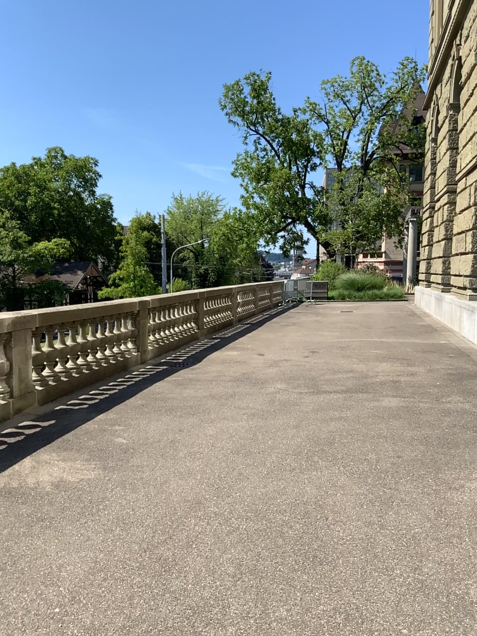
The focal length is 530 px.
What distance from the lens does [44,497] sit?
140 inches

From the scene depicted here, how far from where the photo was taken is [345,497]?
342cm

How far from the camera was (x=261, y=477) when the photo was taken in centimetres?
376

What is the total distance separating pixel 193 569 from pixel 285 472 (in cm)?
138

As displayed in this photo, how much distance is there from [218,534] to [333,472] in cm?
119

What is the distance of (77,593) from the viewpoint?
7.96ft

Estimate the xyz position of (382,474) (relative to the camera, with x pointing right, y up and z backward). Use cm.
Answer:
(103, -116, -377)

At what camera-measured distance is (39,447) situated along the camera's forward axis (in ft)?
15.4

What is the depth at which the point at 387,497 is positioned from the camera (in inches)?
134

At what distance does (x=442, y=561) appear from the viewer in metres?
2.66

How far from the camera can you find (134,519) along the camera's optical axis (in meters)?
3.17

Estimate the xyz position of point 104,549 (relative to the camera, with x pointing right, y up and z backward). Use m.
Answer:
(-0.71, -1.27, -2.83)

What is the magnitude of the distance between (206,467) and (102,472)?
0.77 meters

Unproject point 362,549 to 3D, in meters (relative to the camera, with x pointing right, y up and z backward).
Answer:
(0.65, -1.24, -2.78)

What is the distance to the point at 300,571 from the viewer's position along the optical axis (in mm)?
2570
